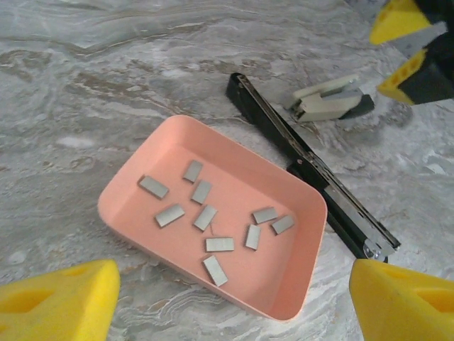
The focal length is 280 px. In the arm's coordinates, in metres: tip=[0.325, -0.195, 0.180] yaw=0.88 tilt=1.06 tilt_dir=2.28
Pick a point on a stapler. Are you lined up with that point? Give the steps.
Stapler: at (331, 99)
Spot straight below the gripper: (175, 321)
Error right in the picture ≈ 0.186 m
Error up in the picture ≈ 0.284 m
Picture right, in the arm's axes = (cos(yaw), sin(yaw)) = (cos(0.88), sin(0.88)) = (0.637, 0.771)
Picture up, in the arm's axes = (-sin(yaw), cos(yaw)) = (-0.771, 0.637)
Move = error right × picture right + error up × picture up = 0.186 × (0.637, 0.771) + 0.284 × (-0.771, 0.637) = (-0.100, 0.324) m
New position = tip + move = (0.325, -0.195) + (-0.100, 0.324) = (0.225, 0.129) m
Length of the move = √((-0.100)² + 0.324²) = 0.339 m
Lined up (within 0.02 m)? 0.339 ≥ 0.02, so no
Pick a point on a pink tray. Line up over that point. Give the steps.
Pink tray: at (268, 282)
Spot straight below the gripper: (175, 321)
Error right in the picture ≈ 0.081 m
Error up in the picture ≈ 0.035 m
Picture right, in the arm's axes = (cos(yaw), sin(yaw)) = (cos(0.88), sin(0.88)) = (0.637, 0.771)
Picture up, in the arm's axes = (-sin(yaw), cos(yaw)) = (-0.771, 0.637)
Move = error right × picture right + error up × picture up = 0.081 × (0.637, 0.771) + 0.035 × (-0.771, 0.637) = (0.025, 0.085) m
New position = tip + move = (0.325, -0.195) + (0.025, 0.085) = (0.350, -0.110) m
Length of the move = √(0.025² + 0.085²) = 0.089 m
Lined up already (within 0.02 m)? 0.089 ≥ 0.02, so no
